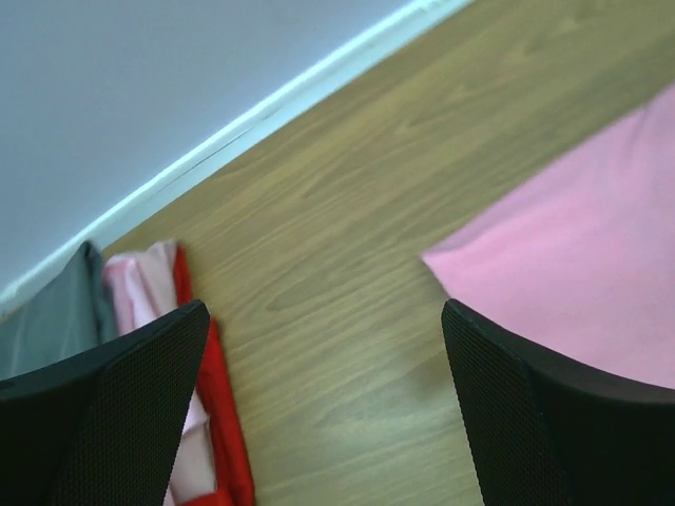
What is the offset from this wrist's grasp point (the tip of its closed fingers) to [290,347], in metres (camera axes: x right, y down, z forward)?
(-0.031, 0.048, 0.159)

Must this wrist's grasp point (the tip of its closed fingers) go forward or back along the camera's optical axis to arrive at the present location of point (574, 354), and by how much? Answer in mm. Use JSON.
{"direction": "forward", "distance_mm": 71}

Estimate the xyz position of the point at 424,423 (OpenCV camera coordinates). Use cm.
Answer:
(5.3, 10.5, 26.1)

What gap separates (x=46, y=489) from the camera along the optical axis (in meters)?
0.07

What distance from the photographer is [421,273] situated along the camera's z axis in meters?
0.28

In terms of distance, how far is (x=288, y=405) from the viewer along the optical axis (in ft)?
0.98

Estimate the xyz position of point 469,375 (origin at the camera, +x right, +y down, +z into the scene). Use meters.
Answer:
(0.038, 0.034, 0.120)

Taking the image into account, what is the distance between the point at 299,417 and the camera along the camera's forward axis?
0.29 meters

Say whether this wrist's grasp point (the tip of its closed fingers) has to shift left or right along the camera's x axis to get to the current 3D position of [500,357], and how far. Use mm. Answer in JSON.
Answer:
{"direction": "right", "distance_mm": 44}

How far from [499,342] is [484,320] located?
0.058 feet

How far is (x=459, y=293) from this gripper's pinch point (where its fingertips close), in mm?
128

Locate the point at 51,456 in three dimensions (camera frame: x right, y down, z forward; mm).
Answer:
(-49, 34, 70)

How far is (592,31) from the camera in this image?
0.27m

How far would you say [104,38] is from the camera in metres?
0.28

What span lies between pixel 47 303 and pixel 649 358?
406 millimetres

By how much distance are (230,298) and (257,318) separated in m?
0.03

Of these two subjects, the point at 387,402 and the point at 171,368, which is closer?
the point at 171,368

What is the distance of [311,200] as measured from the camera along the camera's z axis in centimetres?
32.7

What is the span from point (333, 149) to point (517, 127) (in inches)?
5.31

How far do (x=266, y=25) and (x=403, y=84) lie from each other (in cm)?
11.3

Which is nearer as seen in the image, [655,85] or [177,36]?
[655,85]

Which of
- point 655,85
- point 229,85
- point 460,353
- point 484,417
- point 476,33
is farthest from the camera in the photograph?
point 229,85

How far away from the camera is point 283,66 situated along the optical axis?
0.35 meters

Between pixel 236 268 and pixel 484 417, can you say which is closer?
pixel 484 417

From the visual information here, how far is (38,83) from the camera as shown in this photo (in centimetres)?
28.9

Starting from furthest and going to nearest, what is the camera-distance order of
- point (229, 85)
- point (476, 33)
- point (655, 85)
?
point (229, 85) → point (476, 33) → point (655, 85)

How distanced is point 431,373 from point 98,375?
8.57 inches
